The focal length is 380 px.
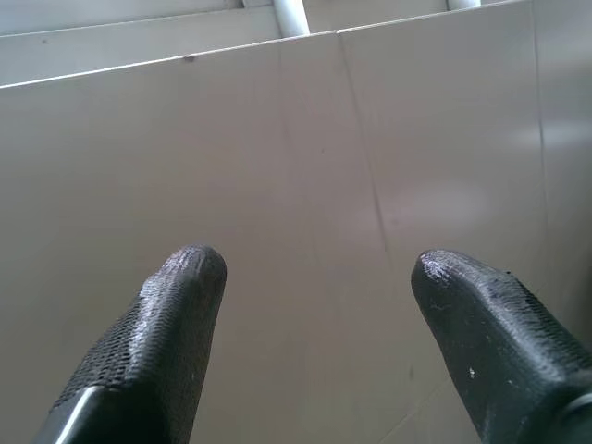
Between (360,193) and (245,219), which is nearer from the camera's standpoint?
(245,219)

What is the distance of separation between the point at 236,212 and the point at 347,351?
0.336 ft

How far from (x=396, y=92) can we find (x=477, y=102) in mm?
81

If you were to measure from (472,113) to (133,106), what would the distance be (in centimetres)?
21.2

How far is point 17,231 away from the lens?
121 millimetres

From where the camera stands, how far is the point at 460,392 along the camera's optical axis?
0.080 metres

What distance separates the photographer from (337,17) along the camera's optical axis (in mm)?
277

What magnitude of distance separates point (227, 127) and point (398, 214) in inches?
4.47

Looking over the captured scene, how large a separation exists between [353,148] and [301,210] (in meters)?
0.045

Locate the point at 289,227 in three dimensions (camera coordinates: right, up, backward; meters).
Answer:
(-0.004, -0.003, -0.178)

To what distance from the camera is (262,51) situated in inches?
6.45

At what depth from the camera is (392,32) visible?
204 mm

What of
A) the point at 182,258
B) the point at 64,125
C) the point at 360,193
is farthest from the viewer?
the point at 360,193

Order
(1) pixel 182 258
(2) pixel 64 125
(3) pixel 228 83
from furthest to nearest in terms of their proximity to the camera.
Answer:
(3) pixel 228 83 → (2) pixel 64 125 → (1) pixel 182 258

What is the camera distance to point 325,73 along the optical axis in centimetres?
18.2

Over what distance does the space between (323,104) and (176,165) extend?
7.8 centimetres

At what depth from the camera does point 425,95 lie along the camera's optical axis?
22.2cm

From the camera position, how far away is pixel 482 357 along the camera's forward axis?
70 mm

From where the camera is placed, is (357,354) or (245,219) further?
(357,354)

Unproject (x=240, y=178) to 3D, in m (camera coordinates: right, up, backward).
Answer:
(-0.025, 0.018, -0.163)

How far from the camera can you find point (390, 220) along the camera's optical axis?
0.713 ft

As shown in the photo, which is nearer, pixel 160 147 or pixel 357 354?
pixel 160 147

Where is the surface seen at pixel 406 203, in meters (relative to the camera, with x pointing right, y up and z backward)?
(0.064, 0.010, -0.223)
